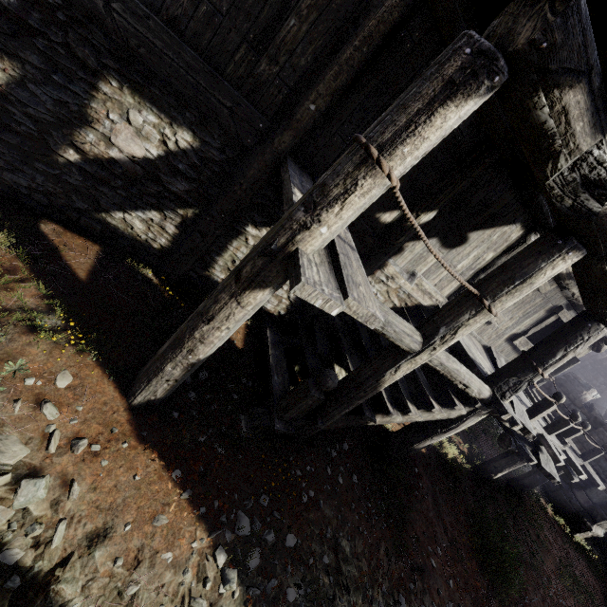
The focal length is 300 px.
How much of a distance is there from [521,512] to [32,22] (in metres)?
14.1

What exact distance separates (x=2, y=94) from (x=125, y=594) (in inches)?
197

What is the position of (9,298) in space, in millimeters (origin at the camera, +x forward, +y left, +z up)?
(3252, 3155, 56)

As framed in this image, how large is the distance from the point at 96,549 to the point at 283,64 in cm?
518

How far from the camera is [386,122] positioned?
2.14 meters

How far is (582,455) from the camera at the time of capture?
8.98 metres

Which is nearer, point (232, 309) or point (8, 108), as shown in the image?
point (232, 309)

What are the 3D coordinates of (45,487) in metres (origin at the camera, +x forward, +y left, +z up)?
(2.54, 2.16, -1.54)

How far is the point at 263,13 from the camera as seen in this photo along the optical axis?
3221mm

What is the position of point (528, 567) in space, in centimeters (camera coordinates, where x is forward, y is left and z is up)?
(748, -555, -651)

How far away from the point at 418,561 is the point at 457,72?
665 centimetres

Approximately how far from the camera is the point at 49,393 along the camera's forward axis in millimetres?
3006

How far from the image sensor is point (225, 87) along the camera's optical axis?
11.6 ft

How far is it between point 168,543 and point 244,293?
252cm

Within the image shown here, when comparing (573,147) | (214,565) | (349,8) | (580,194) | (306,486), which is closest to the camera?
(573,147)

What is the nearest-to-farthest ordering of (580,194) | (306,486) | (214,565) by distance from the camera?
(580,194), (214,565), (306,486)

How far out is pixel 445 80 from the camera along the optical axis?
1.98 metres

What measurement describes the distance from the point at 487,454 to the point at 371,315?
35.2ft

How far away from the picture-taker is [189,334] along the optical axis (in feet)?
9.80

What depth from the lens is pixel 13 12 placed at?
2859 mm

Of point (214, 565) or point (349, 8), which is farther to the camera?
point (349, 8)

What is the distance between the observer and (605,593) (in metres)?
9.77

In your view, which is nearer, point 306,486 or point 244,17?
point 244,17
